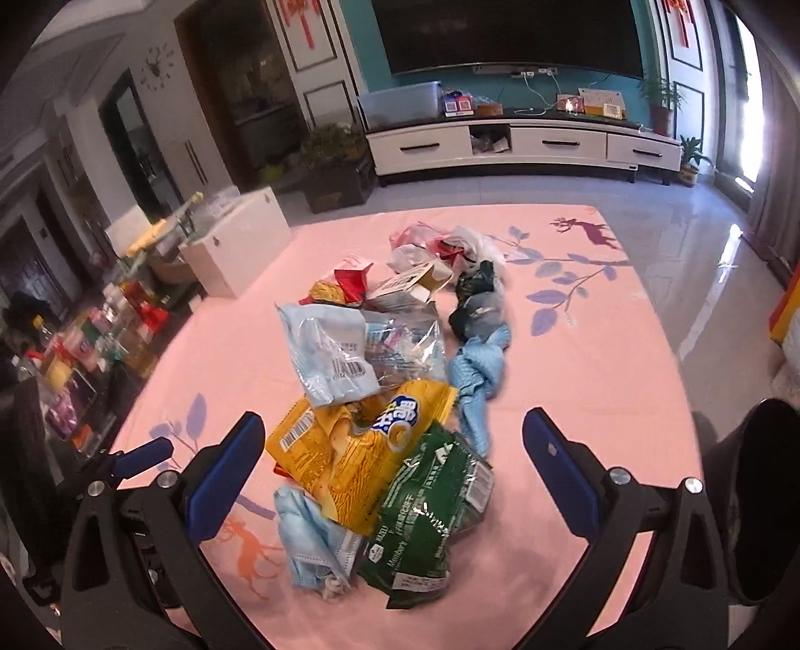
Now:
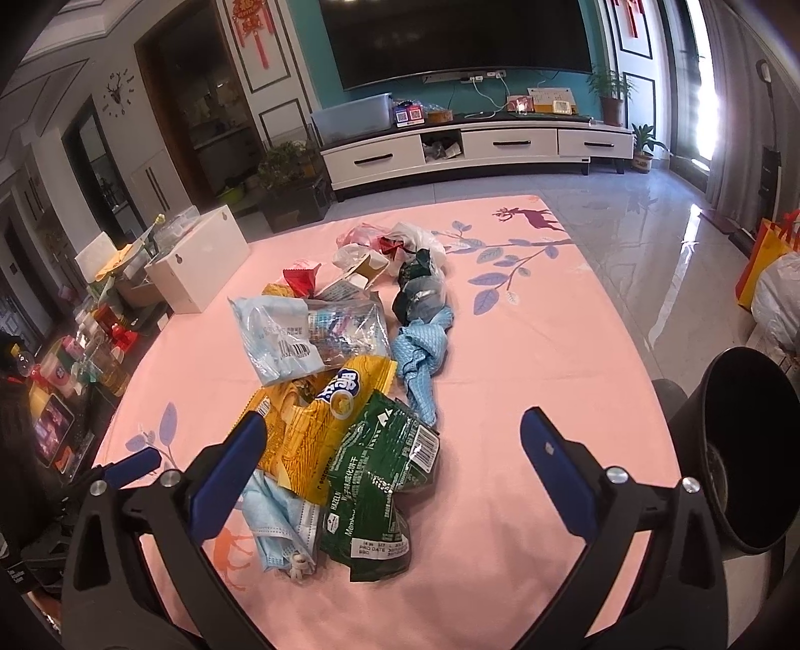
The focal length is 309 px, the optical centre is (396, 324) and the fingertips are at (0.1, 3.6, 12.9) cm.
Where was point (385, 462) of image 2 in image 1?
[442, 502]
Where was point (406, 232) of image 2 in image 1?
[466, 238]
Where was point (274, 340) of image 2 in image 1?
[327, 357]
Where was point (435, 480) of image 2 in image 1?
[484, 516]
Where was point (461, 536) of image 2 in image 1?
[499, 568]
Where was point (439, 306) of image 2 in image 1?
[497, 324]
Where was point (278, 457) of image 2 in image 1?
[323, 482]
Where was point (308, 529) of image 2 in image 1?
[347, 554]
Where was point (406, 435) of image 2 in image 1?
[465, 475]
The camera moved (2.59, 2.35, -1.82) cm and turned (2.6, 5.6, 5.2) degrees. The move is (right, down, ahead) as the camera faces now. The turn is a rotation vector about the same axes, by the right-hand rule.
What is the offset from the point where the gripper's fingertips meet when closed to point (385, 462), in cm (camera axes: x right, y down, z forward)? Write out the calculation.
In image 1: (442, 502)
Lens distortion: too large to triangulate
Depth ≈ 16.0 cm
Right of the camera ≈ -0.6 cm
Down from the camera ≈ 7.7 cm
From the fingertips = (right, down, depth) - fingertips = (-0.6, 7.7, 16.0) - (0.1, 3.6, 12.9) = (-0.7, 4.1, 3.1) cm
Is that point where the fingertips would close? no
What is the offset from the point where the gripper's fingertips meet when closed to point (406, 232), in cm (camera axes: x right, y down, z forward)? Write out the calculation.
In image 1: (466, 238)
Lens distortion: too large to triangulate
Depth ≈ 35.4 cm
Right of the camera ≈ 1.1 cm
Down from the camera ≈ -10.9 cm
From the fingertips = (right, down, depth) - fingertips = (1.1, -10.9, 35.4) - (0.1, 3.6, 12.9) = (1.0, -14.5, 22.5) cm
Is that point where the fingertips would close? no
